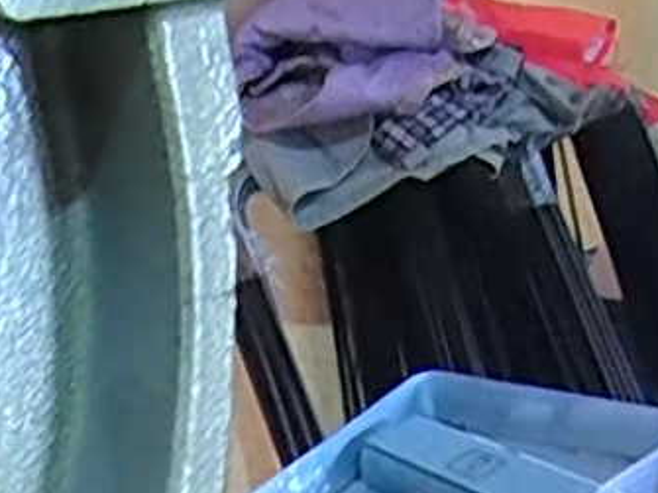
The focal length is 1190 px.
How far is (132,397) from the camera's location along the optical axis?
0.225 m

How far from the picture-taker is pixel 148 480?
221mm

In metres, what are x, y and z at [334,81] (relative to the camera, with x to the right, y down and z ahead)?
(0.007, -0.208, 1.496)

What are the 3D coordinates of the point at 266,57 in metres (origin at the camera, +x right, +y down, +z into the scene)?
(-0.082, -0.245, 1.540)

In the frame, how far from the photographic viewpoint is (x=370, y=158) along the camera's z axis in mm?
1583

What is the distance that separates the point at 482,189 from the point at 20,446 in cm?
136.2

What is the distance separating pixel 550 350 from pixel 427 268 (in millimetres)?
209

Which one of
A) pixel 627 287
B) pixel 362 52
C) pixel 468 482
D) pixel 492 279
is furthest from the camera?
pixel 627 287

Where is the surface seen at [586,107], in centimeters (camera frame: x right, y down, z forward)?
(34.1, -18.5, 158.5)

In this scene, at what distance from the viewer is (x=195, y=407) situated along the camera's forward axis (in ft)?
0.722

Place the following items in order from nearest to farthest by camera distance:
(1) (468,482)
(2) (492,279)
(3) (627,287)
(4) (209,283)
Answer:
1. (4) (209,283)
2. (1) (468,482)
3. (2) (492,279)
4. (3) (627,287)

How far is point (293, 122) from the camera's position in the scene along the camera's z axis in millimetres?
1552

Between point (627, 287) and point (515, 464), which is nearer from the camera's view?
point (515, 464)

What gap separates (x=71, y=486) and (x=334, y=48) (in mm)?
1327

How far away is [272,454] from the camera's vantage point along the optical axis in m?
1.690

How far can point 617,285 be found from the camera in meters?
1.917

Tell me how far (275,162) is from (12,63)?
1.326 metres

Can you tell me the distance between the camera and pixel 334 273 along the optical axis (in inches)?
73.08

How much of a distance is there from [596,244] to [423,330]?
340 mm

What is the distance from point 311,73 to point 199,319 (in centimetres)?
130.6

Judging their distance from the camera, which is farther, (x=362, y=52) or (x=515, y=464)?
(x=362, y=52)

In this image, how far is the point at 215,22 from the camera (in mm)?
214
